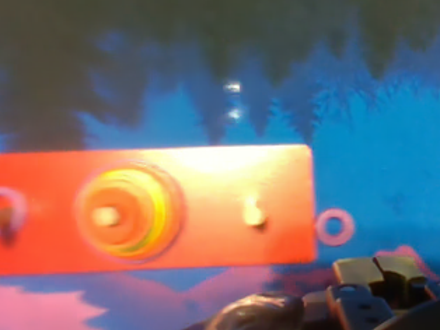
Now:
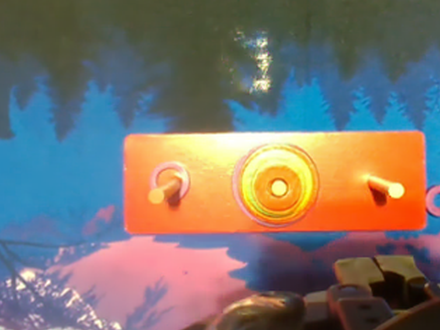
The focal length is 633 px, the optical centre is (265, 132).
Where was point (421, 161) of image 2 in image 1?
[308, 180]
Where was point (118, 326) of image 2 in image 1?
out of view
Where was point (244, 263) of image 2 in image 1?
[102, 309]
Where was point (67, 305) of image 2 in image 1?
out of view
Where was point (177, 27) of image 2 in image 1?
[15, 27]
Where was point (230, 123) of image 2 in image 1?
[80, 140]
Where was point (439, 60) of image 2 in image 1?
[328, 61]
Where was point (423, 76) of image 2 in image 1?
[310, 79]
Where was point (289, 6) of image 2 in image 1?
[149, 0]
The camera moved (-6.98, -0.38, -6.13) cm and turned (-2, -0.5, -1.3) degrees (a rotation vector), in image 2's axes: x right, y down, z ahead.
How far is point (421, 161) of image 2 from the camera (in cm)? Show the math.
Same point in image 1: (308, 180)
Lens distortion: small
With the camera's turn undone = (308, 180) rotated by (2, 0.5, 1.3) degrees = (313, 159)
Shift in x = 313 - 421 = -108 px
Pixels from centre = 313 - 265 = 48 px
Depth = (focal length · move right - pixels from centre · move ahead) / shift = (633 · (-6.98) - 48 · (-6.13)) / (-108) = (-4418.34 - (-294.24)) / (-108) = -4124.1 / (-108) = 38.2 cm
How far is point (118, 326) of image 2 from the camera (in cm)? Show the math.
Same point in image 1: out of view, so can't triangulate
Estimated depth ≈ 38.1 cm
